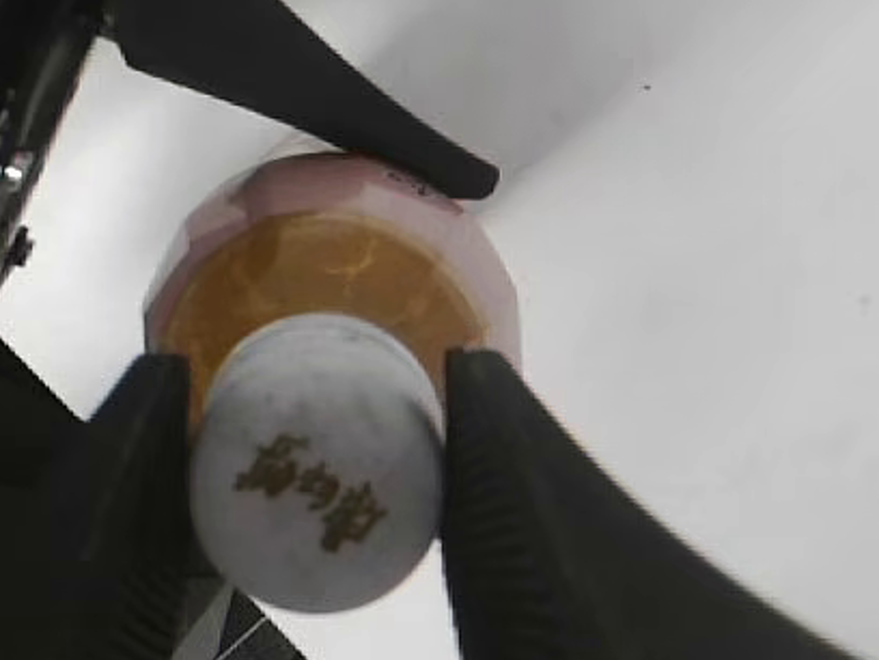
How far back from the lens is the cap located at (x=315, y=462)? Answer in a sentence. The camera's distance to the cap located at (x=315, y=462) comes out to 11.4 centimeters.
